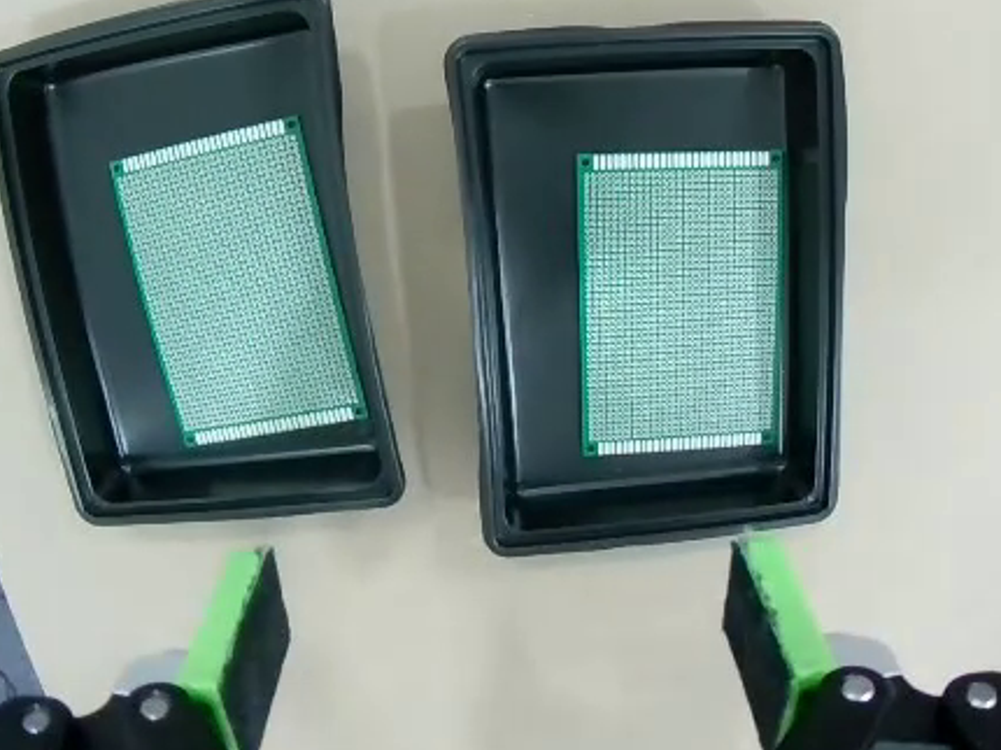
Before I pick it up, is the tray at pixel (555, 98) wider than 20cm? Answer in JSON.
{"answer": false}
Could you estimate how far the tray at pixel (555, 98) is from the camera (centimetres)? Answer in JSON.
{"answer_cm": 30.2}
